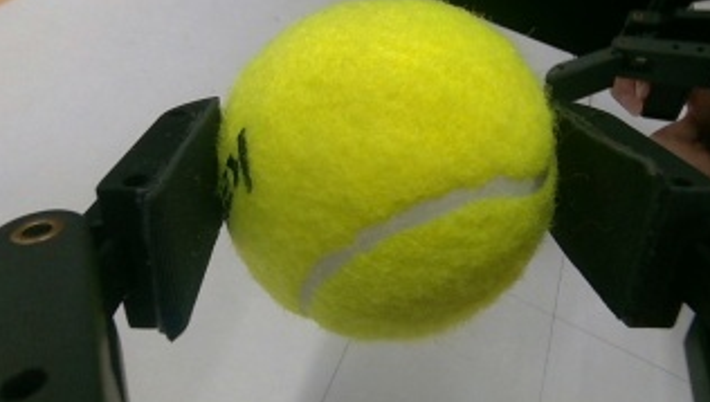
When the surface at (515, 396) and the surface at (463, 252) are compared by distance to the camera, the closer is the surface at (463, 252).
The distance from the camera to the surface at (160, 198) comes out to 76mm.
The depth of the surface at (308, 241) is 84mm.
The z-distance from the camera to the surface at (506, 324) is 254mm.
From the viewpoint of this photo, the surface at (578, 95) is 248mm away.
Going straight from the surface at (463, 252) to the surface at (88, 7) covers 353mm.
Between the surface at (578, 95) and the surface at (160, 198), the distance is 232mm.
